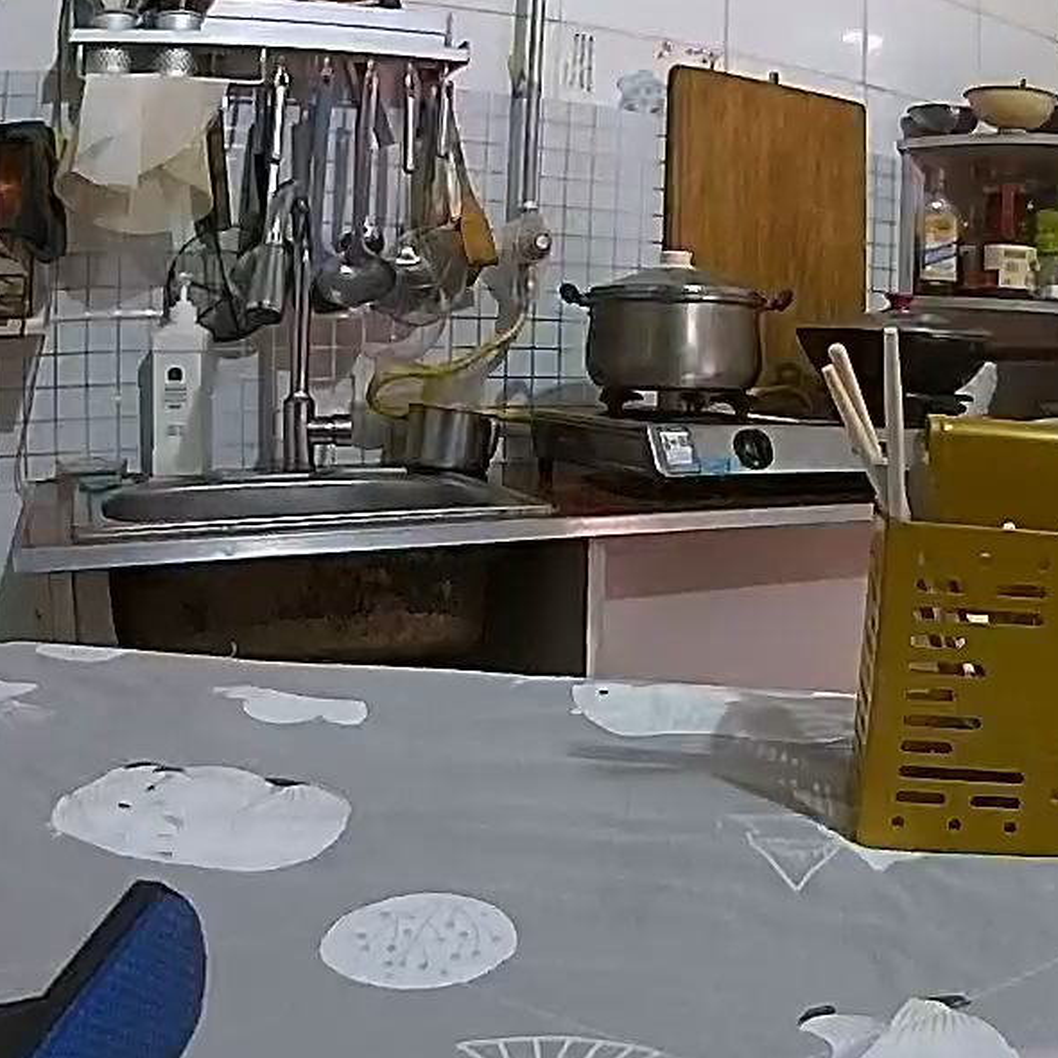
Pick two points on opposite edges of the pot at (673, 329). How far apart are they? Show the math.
Actual size ≈ 23.5 cm
Edges: (586, 327), (760, 331)
Size in pixels = sqrt((760 - 586)^2 + (331 - 327)^2) = 174 px
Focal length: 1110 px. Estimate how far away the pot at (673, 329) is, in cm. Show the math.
Depth = focal length * actual size / size in pixels = 1110 * 23.5 / 174 = 149.9 cm
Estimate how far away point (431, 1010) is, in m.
0.291
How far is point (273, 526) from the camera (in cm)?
104.2
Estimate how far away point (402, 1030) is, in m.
0.281
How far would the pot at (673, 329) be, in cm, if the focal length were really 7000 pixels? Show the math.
Depth = focal length * actual size / size in pixels = 7000 * 23.5 / 174 = 945.4 cm
